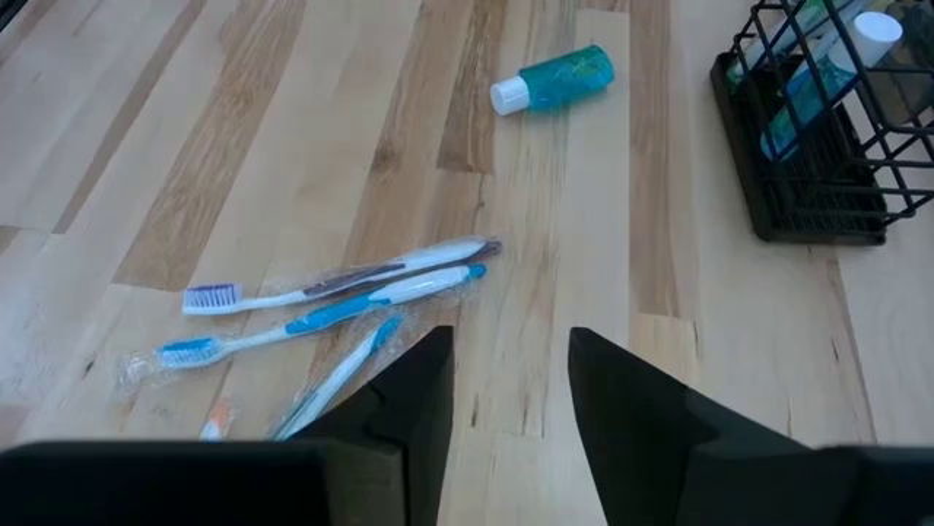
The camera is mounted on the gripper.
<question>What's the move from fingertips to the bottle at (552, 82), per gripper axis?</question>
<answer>The fingertips need to go 5.0 cm right, 5.9 cm up and 26.3 cm forward.</answer>
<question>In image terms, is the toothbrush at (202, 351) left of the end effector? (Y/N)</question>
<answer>Y</answer>
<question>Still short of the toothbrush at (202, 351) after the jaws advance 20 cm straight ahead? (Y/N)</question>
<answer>N</answer>
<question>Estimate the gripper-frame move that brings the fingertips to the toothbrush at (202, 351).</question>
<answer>In the end effector's own frame, reaching the toothbrush at (202, 351) takes a move of 15.2 cm left, 7.6 cm down and 12.3 cm forward.</answer>
